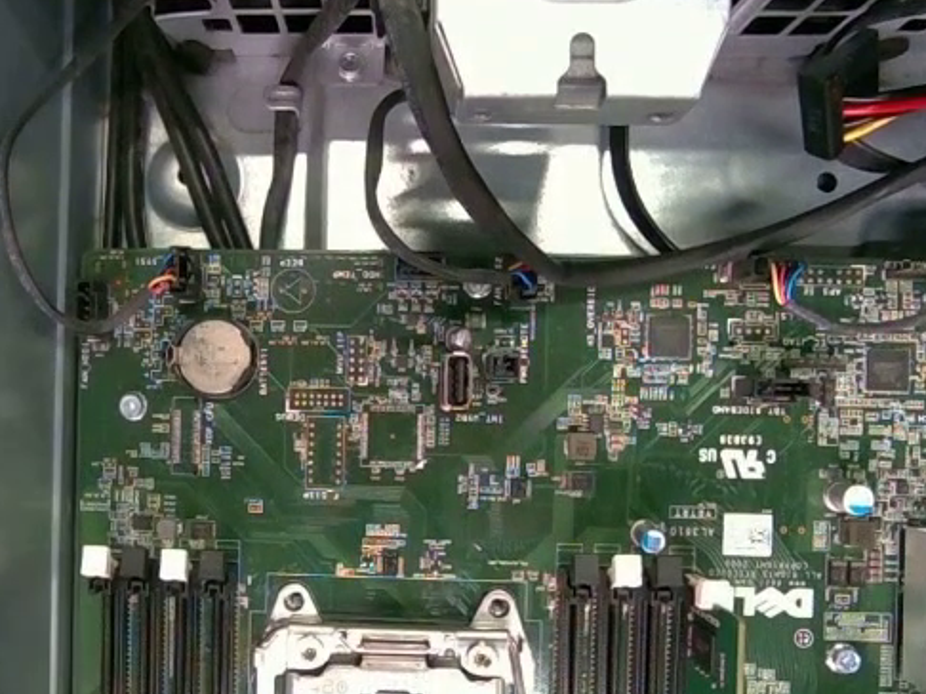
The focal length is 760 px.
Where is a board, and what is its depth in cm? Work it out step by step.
Pixel: (427, 449)
Opposite edges: (78, 542), (901, 556)
Size in the image = √((901 − 78)² + (556 − 542)²) = 823 px
Real size ≈ 22.4 cm
Depth = focal length × real size / size in the image = 760 × 22.4 / 823 = 20.7 cm
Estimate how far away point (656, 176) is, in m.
0.21
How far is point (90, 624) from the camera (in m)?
0.21
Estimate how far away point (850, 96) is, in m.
0.16
